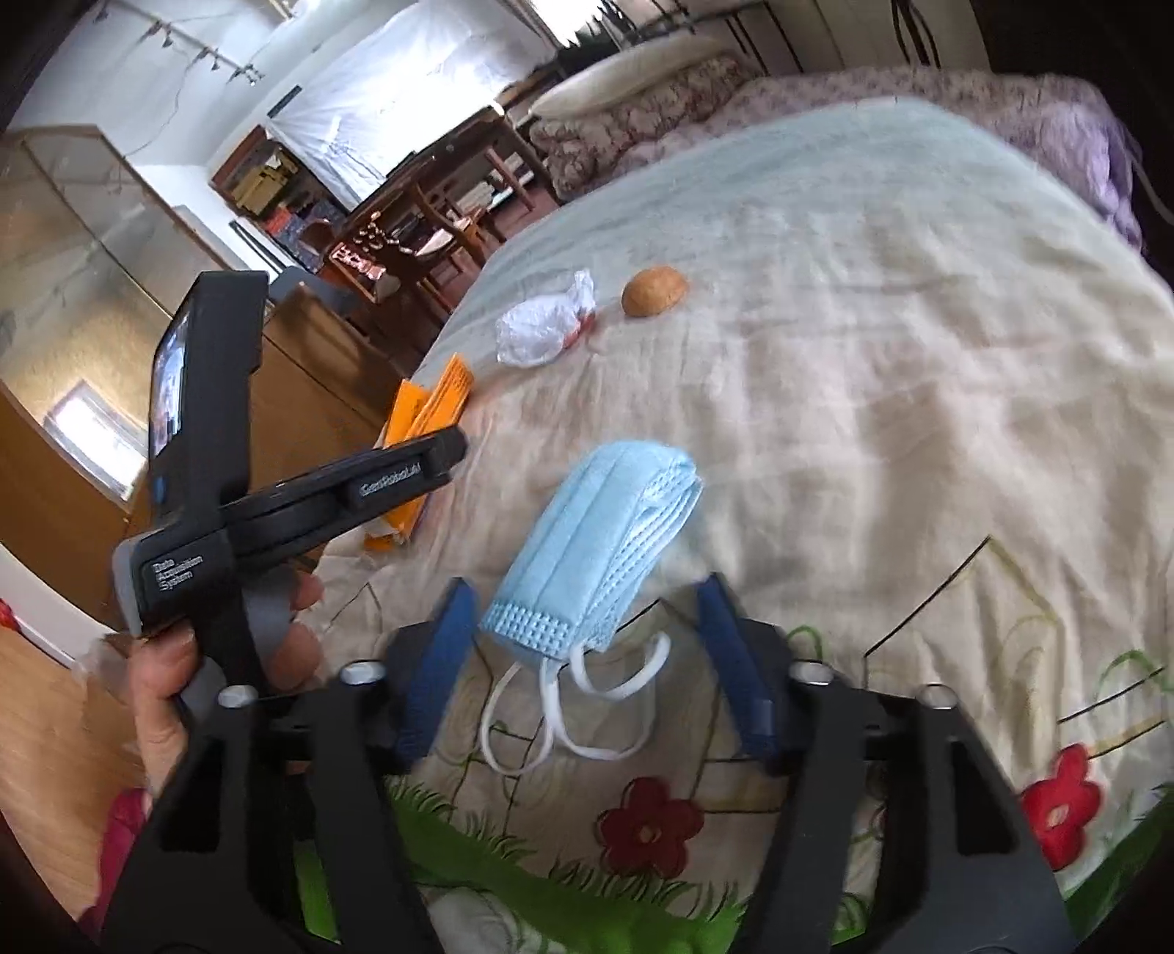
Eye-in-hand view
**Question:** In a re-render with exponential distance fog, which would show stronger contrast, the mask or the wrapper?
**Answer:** the mask

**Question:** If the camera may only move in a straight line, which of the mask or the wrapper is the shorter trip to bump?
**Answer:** the mask

